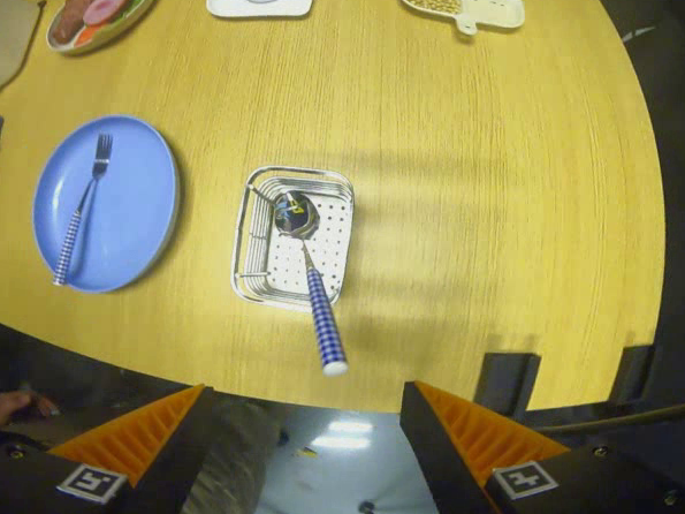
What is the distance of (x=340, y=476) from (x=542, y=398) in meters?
0.91

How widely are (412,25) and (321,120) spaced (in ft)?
0.60

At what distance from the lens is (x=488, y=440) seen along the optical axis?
9.8cm

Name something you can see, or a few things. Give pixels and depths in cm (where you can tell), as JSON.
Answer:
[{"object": "spoon", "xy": [310, 278]}, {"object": "wooden table", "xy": [442, 161], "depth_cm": 34.4}, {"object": "blue plate", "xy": [106, 204], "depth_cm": 35.0}, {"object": "wire cutlery holder", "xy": [295, 235]}]

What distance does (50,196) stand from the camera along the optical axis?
1.136 ft

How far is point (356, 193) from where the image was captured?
0.35m

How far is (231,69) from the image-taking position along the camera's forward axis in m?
0.36

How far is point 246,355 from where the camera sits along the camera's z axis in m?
0.34

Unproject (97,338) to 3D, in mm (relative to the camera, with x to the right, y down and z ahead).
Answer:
(-270, 107, 348)

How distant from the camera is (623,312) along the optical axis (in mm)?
326

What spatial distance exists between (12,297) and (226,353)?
32.5 cm

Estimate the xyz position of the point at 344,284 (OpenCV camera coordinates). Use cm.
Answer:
(0.2, 2.8, 34.2)

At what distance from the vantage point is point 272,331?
34.3 centimetres

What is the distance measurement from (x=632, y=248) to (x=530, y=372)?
0.20 m

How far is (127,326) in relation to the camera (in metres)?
0.35
